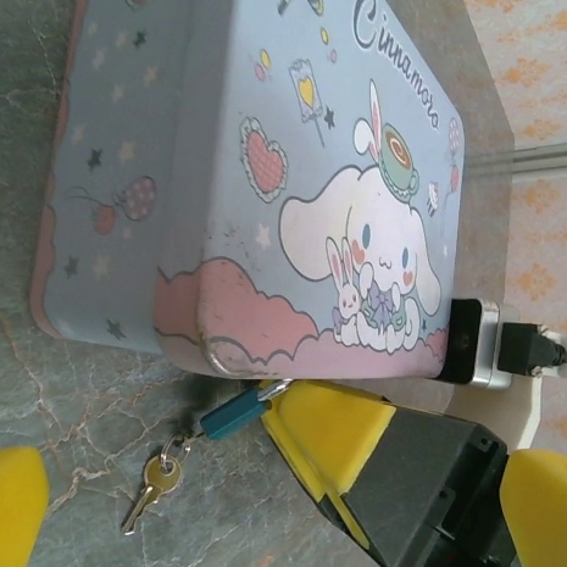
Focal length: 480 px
In the wrist camera image, does the padlock at column 237, row 412 need to be moved right or left to be at the small brass key at column 151, row 488?
left
If the gripper has to get closer to the small brass key at column 151, row 488, which way should it move vertically in the image, down or up?
down
